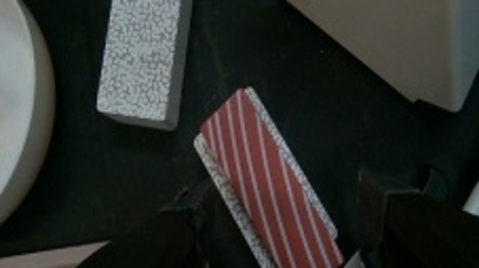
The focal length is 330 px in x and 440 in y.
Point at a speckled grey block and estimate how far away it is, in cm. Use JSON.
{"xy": [148, 30], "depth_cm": 14.5}
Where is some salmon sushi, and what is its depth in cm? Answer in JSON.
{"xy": [266, 190], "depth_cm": 12.6}
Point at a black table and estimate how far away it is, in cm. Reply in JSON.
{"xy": [64, 178], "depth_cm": 15.0}
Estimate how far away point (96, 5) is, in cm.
16.4
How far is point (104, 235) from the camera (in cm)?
14.6
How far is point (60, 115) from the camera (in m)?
0.155
